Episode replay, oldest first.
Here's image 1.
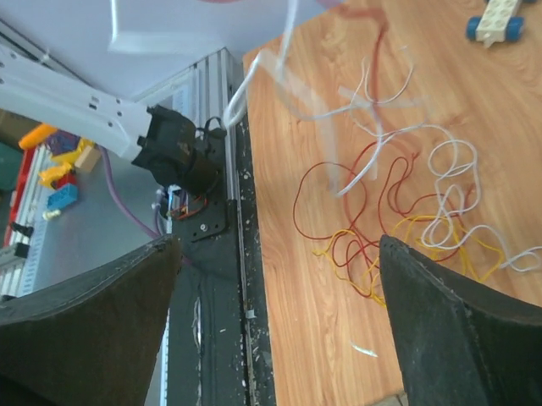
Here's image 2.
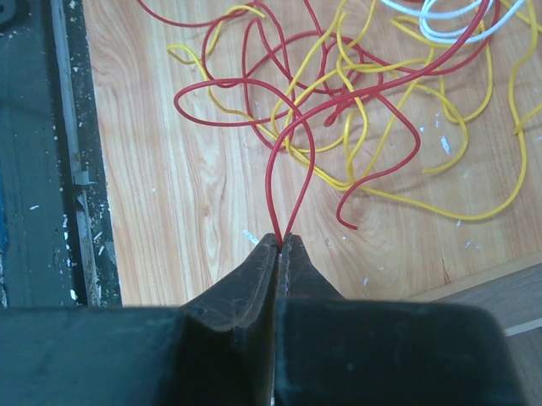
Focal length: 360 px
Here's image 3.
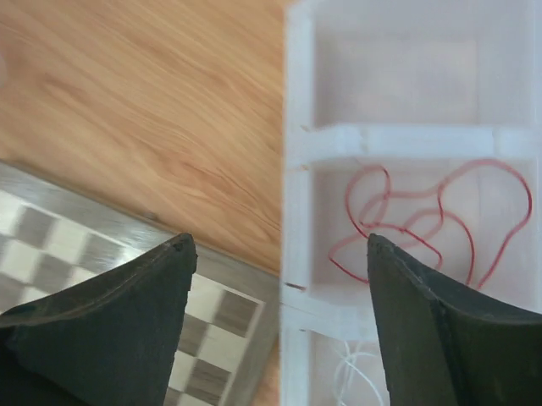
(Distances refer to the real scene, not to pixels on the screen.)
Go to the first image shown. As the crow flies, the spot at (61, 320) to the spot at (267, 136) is 21 inches.
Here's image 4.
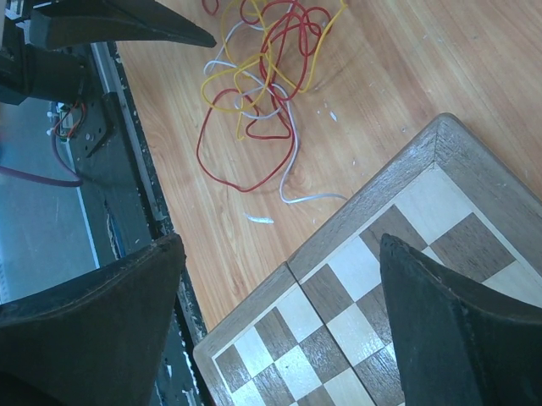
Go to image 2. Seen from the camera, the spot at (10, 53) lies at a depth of 11 inches.
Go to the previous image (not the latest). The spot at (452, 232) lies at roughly 12 inches from the camera.
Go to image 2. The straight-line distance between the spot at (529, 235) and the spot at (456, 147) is 2 inches.
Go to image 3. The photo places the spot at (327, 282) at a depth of 12 inches.
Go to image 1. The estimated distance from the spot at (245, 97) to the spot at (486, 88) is 15 inches.
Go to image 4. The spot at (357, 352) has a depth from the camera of 9 inches.
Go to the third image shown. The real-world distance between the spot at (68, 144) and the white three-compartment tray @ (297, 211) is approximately 9 inches.
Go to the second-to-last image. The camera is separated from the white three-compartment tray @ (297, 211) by 11 inches.
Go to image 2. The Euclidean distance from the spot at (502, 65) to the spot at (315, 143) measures 4 inches.
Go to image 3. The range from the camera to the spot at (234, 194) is 13 inches.
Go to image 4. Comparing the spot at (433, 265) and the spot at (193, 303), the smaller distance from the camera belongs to the spot at (433, 265).
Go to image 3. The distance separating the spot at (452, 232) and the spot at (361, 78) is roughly 6 inches.
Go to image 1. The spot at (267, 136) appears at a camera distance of 23 inches.
